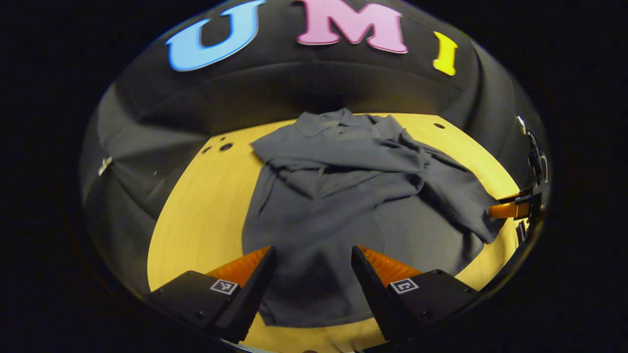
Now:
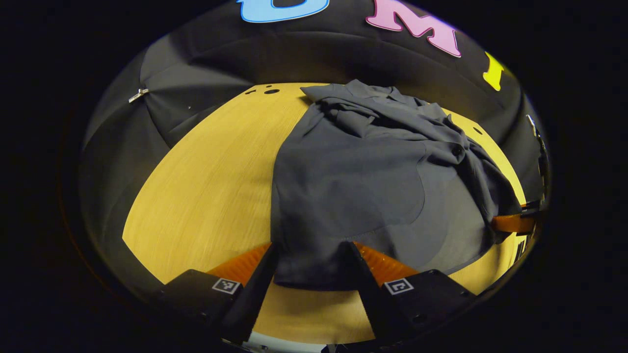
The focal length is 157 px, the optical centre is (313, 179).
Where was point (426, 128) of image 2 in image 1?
[379, 162]
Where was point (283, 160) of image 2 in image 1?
[249, 240]
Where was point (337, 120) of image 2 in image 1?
[288, 182]
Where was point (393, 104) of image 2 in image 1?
[345, 135]
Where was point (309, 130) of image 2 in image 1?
[264, 203]
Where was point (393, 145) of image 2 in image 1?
[345, 200]
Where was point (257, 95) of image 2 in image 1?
[213, 153]
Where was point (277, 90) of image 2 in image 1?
[231, 144]
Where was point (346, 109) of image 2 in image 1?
[293, 170]
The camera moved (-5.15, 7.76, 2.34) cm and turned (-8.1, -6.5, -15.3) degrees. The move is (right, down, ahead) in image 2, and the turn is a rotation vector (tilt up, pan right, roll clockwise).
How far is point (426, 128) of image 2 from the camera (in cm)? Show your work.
In image 1: (379, 162)
Lens distortion: too large to triangulate
Depth ≈ 23.5 cm
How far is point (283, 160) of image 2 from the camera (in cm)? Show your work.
In image 1: (249, 240)
Lens distortion: too large to triangulate
Depth ≈ 21.2 cm
